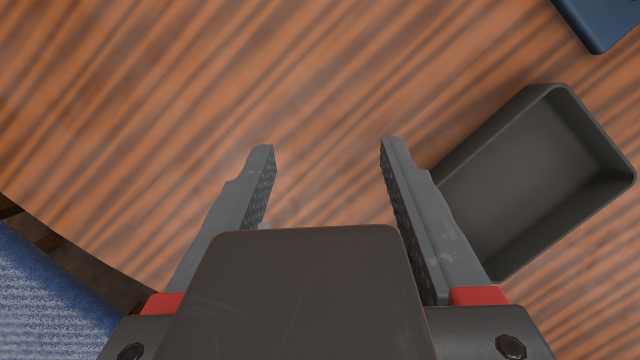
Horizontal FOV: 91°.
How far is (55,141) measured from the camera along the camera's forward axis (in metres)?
0.267

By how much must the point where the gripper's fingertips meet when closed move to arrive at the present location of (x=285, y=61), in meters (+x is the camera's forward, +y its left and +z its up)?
(0.076, 0.031, 0.079)

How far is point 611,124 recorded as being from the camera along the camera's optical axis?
24.9 cm

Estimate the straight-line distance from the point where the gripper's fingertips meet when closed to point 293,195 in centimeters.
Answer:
11.1

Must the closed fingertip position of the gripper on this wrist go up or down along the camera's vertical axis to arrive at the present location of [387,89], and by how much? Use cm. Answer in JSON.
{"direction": "up", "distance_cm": 5.8}

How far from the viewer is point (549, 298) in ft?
0.956

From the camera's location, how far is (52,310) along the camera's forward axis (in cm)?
62.6

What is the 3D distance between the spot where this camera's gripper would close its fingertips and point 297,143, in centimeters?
9.7

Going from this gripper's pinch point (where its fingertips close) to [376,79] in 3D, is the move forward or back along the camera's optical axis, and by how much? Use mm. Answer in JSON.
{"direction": "forward", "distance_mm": 77}

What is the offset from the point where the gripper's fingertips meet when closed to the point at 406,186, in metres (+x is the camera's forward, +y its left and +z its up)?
(-0.049, -0.029, -0.016)

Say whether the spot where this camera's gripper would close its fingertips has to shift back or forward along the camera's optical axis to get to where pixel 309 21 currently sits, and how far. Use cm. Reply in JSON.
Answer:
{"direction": "forward", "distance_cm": 6.8}

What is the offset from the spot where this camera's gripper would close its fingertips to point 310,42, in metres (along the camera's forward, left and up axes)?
(0.072, 0.011, 0.092)

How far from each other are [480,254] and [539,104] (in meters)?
0.132

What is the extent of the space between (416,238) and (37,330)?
864 millimetres

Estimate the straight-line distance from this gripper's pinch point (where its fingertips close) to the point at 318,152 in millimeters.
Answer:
95

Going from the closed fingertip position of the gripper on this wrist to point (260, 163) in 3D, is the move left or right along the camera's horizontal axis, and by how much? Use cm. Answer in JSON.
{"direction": "left", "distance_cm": 3.2}

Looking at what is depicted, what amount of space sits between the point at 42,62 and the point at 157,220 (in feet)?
0.503

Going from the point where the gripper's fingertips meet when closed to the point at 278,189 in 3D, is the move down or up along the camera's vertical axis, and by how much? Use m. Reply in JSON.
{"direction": "down", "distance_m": 0.022}

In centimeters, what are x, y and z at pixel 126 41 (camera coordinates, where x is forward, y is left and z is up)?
(24.4, 15.0, 10.8)

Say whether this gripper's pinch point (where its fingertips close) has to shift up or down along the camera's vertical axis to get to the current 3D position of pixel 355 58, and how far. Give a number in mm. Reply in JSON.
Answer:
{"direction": "up", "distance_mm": 80}
